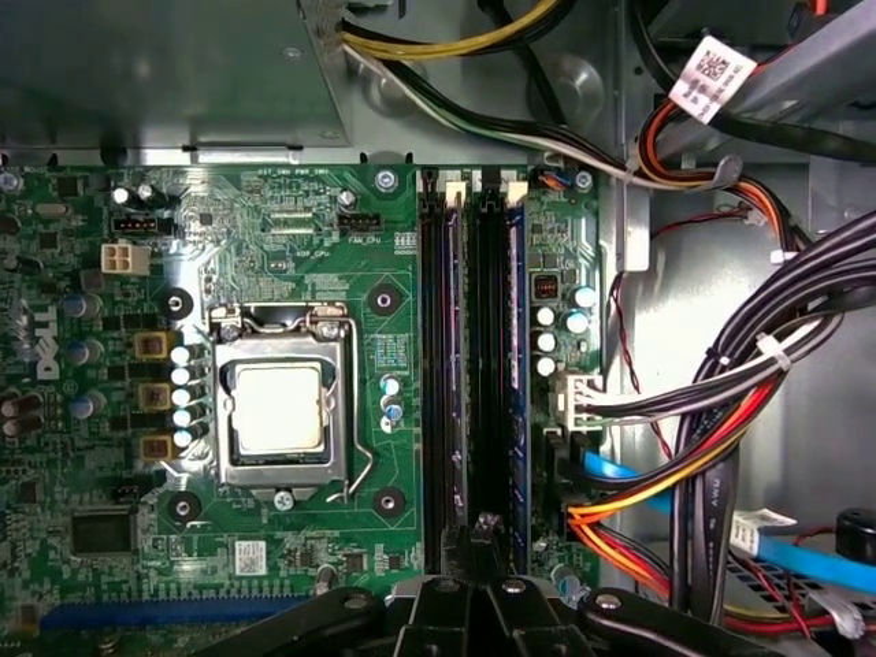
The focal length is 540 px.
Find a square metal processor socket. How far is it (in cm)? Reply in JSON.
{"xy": [278, 396], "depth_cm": 19.4}
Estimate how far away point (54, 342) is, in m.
0.194
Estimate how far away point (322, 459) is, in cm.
19.6
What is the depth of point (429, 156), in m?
0.207
